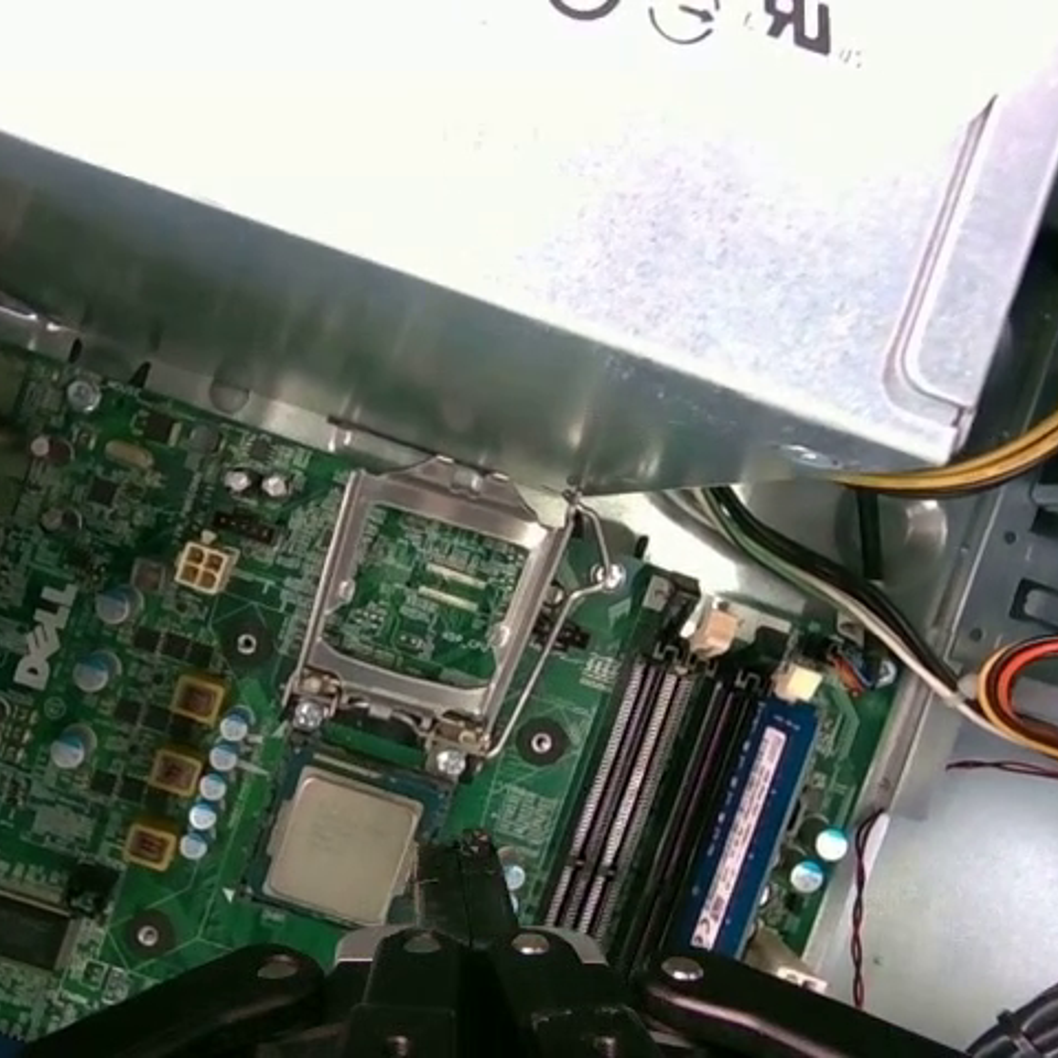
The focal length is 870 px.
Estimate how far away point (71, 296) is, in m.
0.155
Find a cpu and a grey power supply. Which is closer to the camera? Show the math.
Cpu: pixel (344, 843), depth ≈ 20.5 cm
Grey power supply: pixel (474, 221), depth ≈ 6.8 cm
Comparison: 6.8 < 20.5
Closer to the camera: grey power supply
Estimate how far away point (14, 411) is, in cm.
20.6
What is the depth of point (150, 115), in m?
0.068
